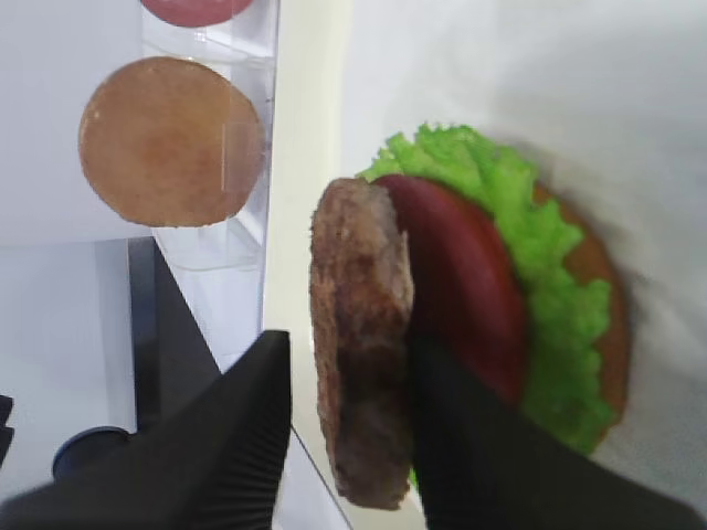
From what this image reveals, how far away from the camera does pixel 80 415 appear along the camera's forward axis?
1284 mm

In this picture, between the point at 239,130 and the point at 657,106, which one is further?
the point at 239,130

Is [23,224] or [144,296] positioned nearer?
[23,224]

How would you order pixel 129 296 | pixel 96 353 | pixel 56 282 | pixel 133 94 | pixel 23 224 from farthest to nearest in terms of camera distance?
pixel 96 353 > pixel 56 282 > pixel 129 296 > pixel 23 224 > pixel 133 94

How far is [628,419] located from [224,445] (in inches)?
3.95

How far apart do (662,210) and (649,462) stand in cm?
5.8

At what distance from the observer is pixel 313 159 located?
0.25 m

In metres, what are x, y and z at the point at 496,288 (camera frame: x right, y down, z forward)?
(0.033, 0.009, 0.127)

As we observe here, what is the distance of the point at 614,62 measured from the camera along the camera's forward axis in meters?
0.12

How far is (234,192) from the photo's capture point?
1.042 ft

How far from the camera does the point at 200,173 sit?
30.7 centimetres

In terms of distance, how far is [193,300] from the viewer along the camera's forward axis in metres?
0.56

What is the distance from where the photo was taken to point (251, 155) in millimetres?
313

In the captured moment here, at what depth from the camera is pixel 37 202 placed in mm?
685

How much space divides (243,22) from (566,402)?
0.996 ft

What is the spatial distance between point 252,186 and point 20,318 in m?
1.04

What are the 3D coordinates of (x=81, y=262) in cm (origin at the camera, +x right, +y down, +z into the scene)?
(-58.0, 2.9, 114.5)

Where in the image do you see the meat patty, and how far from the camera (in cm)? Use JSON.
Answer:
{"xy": [360, 375], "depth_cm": 11.4}
